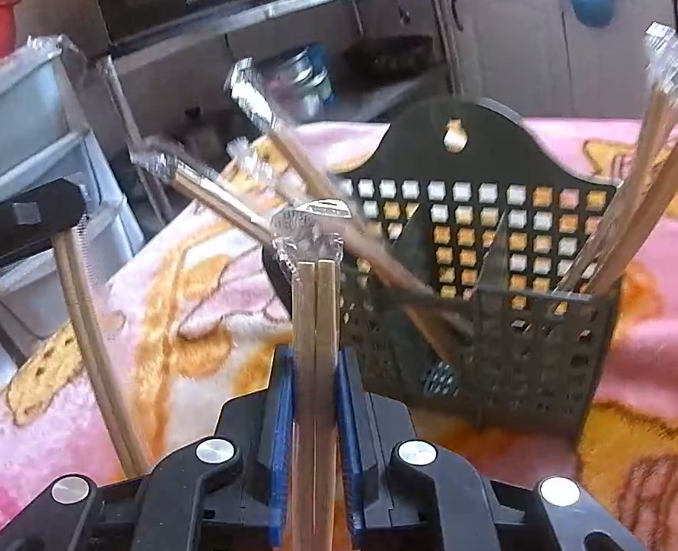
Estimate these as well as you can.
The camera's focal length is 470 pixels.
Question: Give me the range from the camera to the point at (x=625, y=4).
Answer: About 98.6 cm.

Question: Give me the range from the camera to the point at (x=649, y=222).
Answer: About 13.1 cm.

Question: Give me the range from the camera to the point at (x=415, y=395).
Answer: About 26.3 cm.

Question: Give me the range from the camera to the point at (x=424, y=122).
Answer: About 22.9 cm.

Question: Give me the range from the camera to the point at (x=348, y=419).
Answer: About 9.3 cm.

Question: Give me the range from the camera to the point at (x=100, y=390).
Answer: About 14.7 cm.

